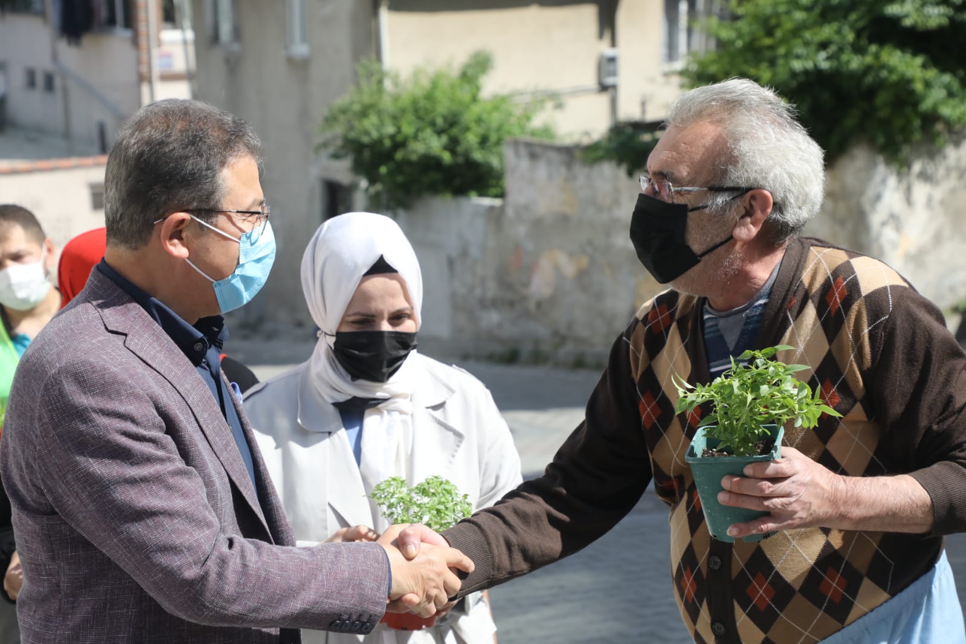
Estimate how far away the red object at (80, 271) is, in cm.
395.3
